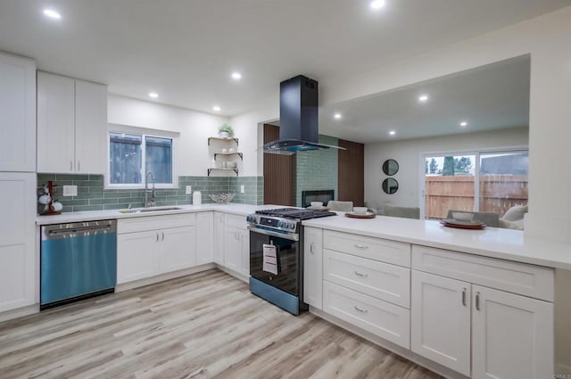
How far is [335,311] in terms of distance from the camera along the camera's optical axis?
7.52 ft

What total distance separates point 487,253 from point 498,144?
5.49 metres

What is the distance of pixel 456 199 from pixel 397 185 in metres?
1.40

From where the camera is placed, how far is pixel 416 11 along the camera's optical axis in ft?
5.90

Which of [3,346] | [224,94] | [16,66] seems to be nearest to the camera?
[3,346]

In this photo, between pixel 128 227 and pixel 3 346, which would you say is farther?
pixel 128 227

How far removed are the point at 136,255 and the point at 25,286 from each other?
0.95m

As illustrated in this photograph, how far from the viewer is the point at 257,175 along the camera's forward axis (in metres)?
4.09

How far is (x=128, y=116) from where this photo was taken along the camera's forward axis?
3.62 metres

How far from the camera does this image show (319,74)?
291cm

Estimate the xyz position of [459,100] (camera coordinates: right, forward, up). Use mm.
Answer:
(2376, 3662, 1222)

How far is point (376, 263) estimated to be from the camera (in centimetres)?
201

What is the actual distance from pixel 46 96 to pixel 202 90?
1.58m

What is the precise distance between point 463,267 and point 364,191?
6.47 meters

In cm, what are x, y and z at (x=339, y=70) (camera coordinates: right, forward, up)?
(56, 277, 124)

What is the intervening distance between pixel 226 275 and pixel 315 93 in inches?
103

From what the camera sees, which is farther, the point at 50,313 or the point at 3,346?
the point at 50,313

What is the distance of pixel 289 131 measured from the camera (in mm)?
3031

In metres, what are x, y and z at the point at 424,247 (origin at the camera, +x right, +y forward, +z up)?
(0.92, 1.77, -0.38)

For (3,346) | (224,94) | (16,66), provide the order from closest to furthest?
(3,346), (16,66), (224,94)

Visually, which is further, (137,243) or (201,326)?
(137,243)

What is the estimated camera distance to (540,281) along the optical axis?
1357 mm

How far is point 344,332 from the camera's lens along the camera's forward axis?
2260mm
